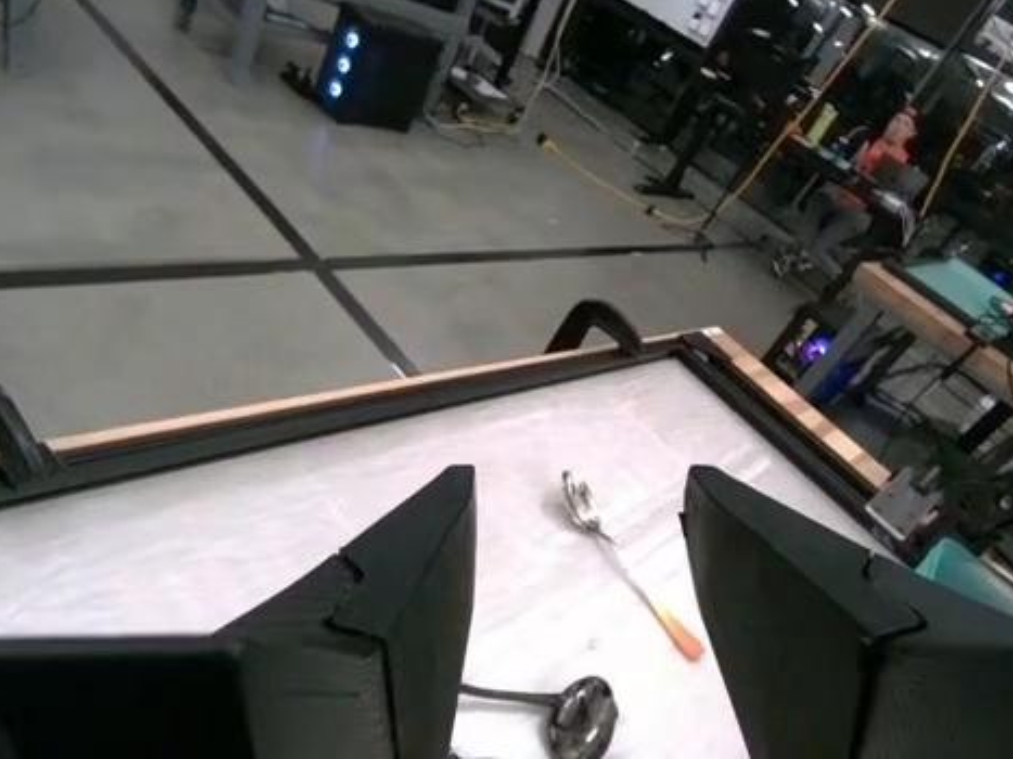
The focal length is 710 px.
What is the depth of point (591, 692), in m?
0.415
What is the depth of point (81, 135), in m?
2.328
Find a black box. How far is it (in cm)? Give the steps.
Position in the image: (376, 74)
Edge pixels: (326, 56), (428, 88)
Span in pixels = sqrt((428 - 326)^2 + (88 - 56)^2) = 107 px
True span ≈ 50.8 cm
Distance from the camera = focal length * true span / span in pixels = 710 * 50.8 / 107 = 337.1 cm
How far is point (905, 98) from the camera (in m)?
4.022
